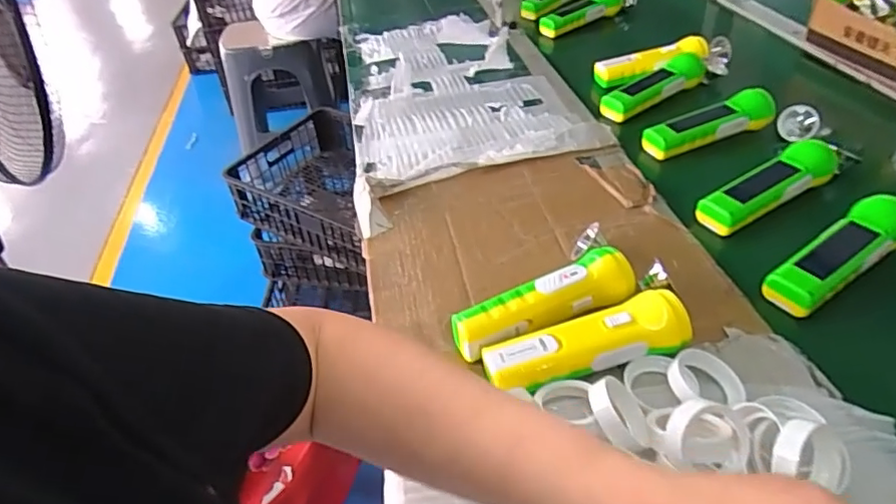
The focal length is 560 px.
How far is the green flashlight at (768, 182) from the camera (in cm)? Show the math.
Endpoints: (699, 223), (838, 148)
True span ≈ 16.6 cm
Span in the image = √((838 − 699)² + (223 − 148)²) = 158 px
Depth = focal length × true span ÷ span in the image = 560 × 16.6 ÷ 158 = 58.8 cm
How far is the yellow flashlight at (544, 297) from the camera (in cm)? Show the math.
Endpoints: (452, 337), (631, 263)
True span ≈ 16.9 cm
Span in the image = √((631 − 452)² + (337 − 263)²) = 194 px
Depth = focal length × true span ÷ span in the image = 560 × 16.9 ÷ 194 = 48.8 cm
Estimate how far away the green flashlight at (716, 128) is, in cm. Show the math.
Endpoints: (641, 147), (775, 102)
True span ≈ 17.7 cm
Span in the image = √((775 − 641)² + (147 − 102)²) = 141 px
Depth = focal length × true span ÷ span in the image = 560 × 17.7 ÷ 141 = 70.3 cm
